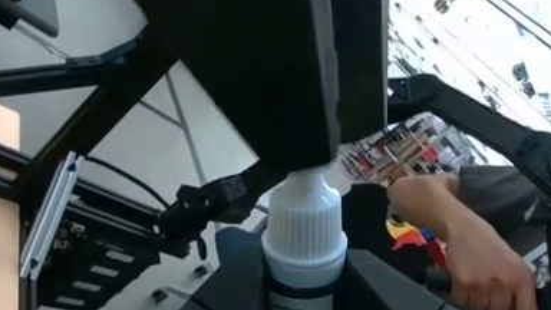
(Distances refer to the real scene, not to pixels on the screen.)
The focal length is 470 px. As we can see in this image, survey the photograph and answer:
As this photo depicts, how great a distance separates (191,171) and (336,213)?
3.035 meters

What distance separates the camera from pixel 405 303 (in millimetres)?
75

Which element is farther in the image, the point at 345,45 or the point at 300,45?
the point at 345,45

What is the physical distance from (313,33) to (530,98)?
430.0 cm

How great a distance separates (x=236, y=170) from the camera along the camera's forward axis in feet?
12.063

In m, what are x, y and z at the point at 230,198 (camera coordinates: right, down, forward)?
(-0.067, 0.065, 0.687)

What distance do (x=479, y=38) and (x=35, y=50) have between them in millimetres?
3501

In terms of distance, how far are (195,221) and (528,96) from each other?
3828 mm

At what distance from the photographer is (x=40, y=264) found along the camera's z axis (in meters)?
0.524

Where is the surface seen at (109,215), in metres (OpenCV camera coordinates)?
(-0.241, 0.089, 0.664)

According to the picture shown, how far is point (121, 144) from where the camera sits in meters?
2.618

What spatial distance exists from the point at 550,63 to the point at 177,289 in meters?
3.365

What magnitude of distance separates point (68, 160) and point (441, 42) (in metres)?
4.330

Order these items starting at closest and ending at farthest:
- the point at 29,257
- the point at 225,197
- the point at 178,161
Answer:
the point at 29,257
the point at 225,197
the point at 178,161

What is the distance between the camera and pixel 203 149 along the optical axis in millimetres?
3420

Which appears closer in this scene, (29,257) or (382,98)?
(382,98)

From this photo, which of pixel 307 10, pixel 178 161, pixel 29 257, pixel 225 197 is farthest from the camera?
pixel 178 161

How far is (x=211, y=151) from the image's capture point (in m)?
3.528

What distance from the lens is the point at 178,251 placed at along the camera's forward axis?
75.4 centimetres

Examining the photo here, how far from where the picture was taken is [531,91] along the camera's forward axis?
3815 millimetres

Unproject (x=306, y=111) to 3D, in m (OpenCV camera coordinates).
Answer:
(0.005, -0.006, 0.069)

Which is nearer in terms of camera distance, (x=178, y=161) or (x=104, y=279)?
(x=104, y=279)

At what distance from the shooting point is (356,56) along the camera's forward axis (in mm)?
105
